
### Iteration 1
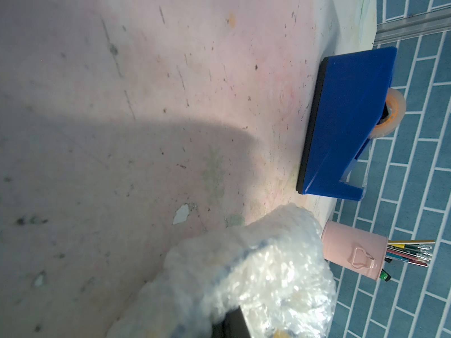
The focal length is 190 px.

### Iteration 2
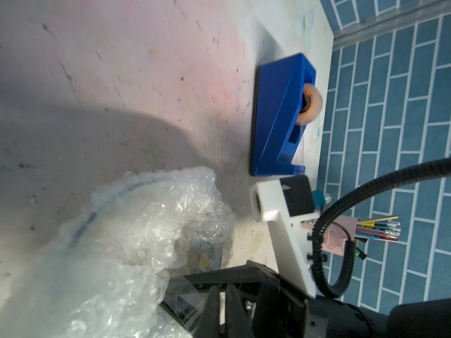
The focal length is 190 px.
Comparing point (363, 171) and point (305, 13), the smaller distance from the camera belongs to point (305, 13).
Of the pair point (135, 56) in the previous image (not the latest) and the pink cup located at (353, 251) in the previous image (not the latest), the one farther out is the pink cup located at (353, 251) in the previous image (not the latest).
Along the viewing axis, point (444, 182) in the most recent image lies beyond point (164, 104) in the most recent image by 27 cm.
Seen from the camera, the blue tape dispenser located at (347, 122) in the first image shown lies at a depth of 21 cm.
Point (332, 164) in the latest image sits 62 cm from the camera.
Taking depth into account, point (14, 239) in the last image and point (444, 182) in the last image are 73 cm apart.
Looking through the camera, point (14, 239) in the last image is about 11 cm away.
